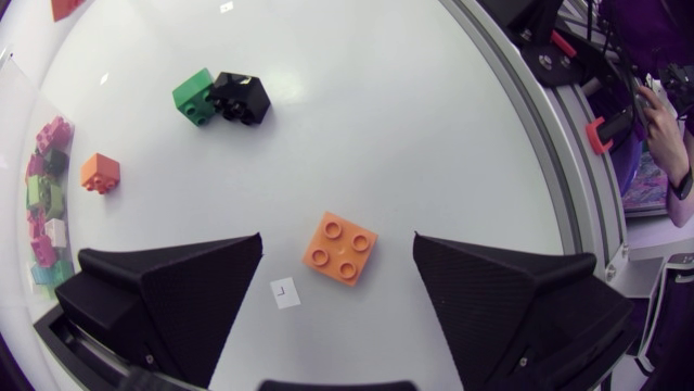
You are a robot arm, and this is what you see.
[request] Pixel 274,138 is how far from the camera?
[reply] Depth: 16.3 centimeters.
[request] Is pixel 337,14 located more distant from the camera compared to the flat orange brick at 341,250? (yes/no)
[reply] Yes
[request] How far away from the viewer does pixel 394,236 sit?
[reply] It's about 14.6 centimeters away.
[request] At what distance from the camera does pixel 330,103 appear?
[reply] 16.9 centimeters, roughly.
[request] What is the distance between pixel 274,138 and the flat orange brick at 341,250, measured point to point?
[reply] Best guess: 8.7 centimeters.
